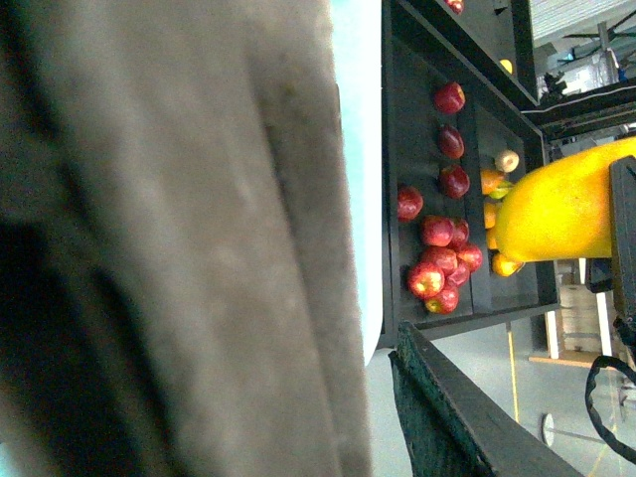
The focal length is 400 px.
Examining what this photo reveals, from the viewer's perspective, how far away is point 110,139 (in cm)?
9.3

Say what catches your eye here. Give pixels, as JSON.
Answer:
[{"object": "mango", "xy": [556, 210]}]
